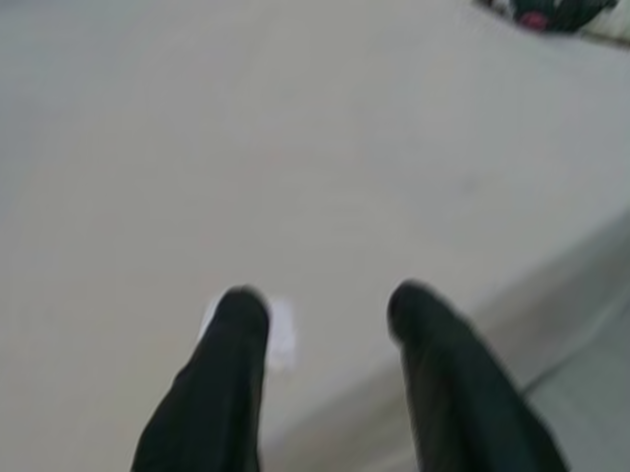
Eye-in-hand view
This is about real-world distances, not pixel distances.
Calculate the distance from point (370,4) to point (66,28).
49.5 centimetres
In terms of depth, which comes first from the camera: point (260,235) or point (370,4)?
Point (260,235)
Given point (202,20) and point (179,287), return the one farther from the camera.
Point (202,20)
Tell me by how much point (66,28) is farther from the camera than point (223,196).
24.8 centimetres
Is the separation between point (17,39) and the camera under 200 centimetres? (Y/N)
Y
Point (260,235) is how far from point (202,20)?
47.3 centimetres
